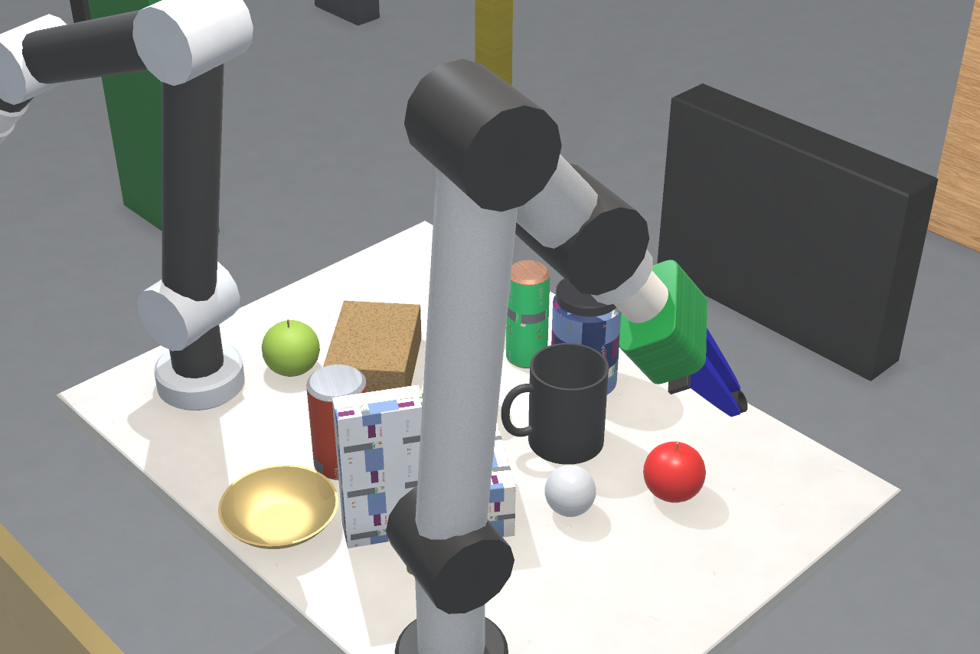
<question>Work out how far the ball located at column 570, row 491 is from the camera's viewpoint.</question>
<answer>1.48m</answer>
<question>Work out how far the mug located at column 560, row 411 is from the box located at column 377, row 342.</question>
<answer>0.27m</answer>
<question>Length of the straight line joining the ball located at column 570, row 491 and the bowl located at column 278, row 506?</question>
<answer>0.33m</answer>
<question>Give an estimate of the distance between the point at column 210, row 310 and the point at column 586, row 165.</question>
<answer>1.96m</answer>
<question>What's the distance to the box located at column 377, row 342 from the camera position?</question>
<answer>1.69m</answer>
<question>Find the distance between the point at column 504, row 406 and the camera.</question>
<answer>1.56m</answer>
